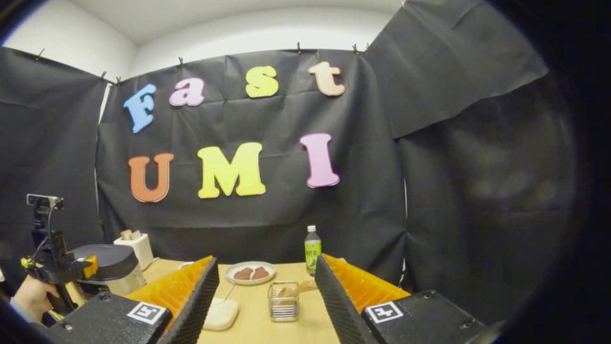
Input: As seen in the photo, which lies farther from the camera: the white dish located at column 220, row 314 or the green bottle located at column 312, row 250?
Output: My answer is the green bottle.
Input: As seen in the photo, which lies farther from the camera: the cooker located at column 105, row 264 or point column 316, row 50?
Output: My answer is point column 316, row 50.
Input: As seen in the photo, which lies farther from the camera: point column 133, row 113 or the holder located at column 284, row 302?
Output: My answer is point column 133, row 113.
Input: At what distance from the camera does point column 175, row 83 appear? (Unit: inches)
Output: It's about 42 in away.
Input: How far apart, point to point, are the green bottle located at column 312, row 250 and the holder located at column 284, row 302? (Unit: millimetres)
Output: approx 326 mm
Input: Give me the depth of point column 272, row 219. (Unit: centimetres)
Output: Somewhere near 99 cm.
